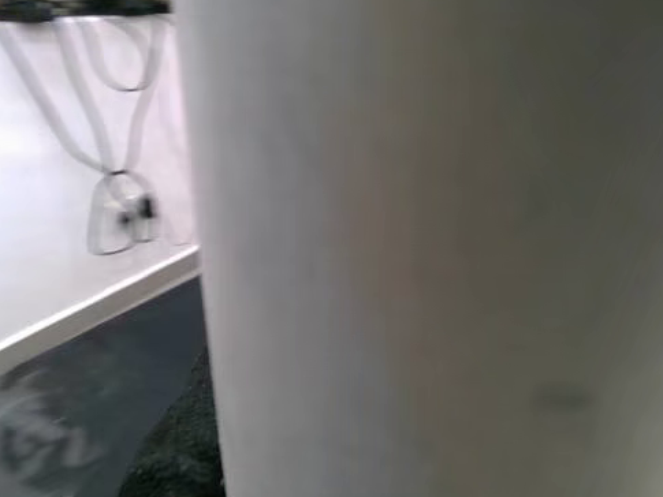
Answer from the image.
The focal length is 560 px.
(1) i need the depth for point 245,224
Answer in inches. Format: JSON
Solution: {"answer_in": 2.0}
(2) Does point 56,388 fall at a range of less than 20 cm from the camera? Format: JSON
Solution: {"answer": false}
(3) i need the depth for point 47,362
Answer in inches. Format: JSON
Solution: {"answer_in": 13.8}
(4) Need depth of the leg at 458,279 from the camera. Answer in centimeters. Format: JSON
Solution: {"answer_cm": 4.3}
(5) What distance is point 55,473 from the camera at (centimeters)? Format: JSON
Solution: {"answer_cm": 27.8}
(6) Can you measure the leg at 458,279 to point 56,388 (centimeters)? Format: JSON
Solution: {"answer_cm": 34.7}
